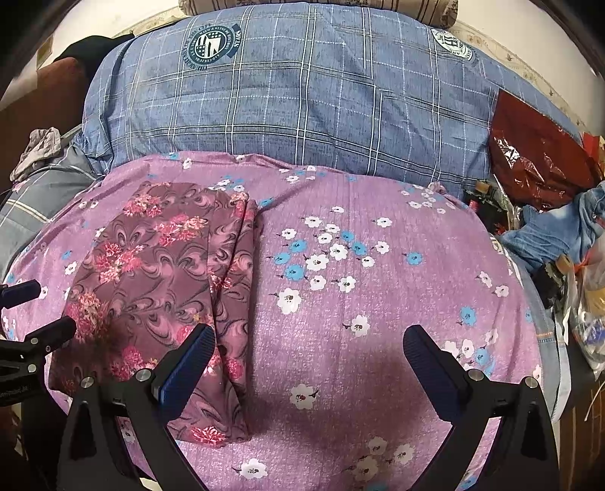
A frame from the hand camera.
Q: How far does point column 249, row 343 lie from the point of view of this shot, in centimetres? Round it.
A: Its depth is about 18 centimetres.
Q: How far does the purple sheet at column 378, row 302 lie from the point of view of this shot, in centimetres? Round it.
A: Its depth is about 22 centimetres.
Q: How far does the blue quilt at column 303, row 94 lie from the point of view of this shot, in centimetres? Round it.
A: Its depth is about 38 centimetres.
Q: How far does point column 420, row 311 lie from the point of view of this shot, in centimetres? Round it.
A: Its depth is about 21 centimetres.
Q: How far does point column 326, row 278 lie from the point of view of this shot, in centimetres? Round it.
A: Its depth is about 24 centimetres.
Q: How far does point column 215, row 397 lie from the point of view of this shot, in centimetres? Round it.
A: Its depth is about 13 centimetres.
